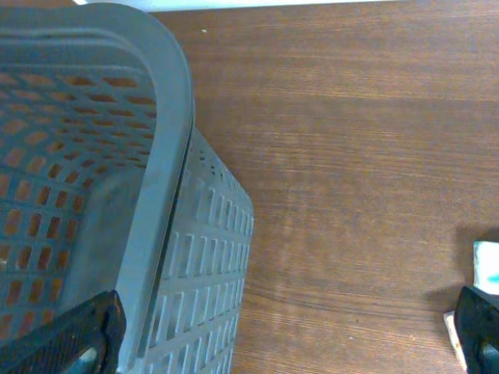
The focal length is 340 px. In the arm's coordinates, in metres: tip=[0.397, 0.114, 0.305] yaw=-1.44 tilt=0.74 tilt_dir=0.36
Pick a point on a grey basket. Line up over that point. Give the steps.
Grey basket: pixel (105, 204)
Where the gripper would land: (346, 284)
Gap right in the image ≈ -0.305 m
Gap up in the image ≈ 0.097 m
Image right, in the arm's axes = (cos(yaw), sin(yaw)) = (cos(-1.44), sin(-1.44)) = (0.130, -0.991)
Image up, in the arm's axes = (-sin(yaw), cos(yaw)) = (0.991, 0.130)
Move = gap right · image right + gap up · image up = -0.305 · (0.130, -0.991) + 0.097 · (0.991, 0.130) = (0.056, 0.315) m
New position = tip + move = (0.397, 0.114) + (0.056, 0.315) = (0.453, 0.429) m
Length of the move = √(0.056² + 0.315²) = 0.320 m
Lined up before the move (within 0.02 m)? 0.320 ≥ 0.02, so no
